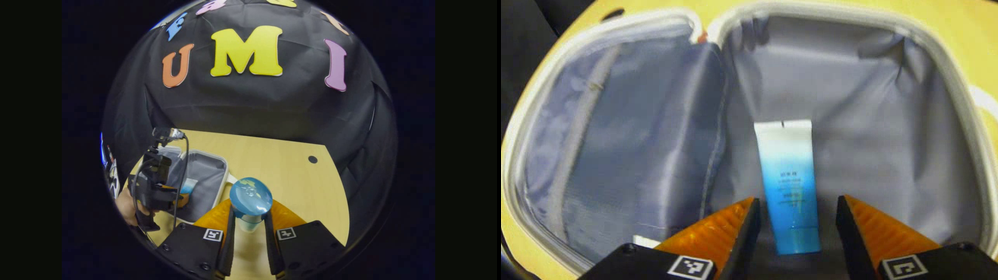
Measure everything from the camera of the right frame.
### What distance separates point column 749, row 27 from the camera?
19 centimetres

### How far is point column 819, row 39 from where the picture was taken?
20 centimetres

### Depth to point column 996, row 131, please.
16 centimetres

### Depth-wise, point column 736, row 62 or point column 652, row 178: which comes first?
Point column 652, row 178

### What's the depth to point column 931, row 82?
15 centimetres

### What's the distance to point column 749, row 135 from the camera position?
20 centimetres

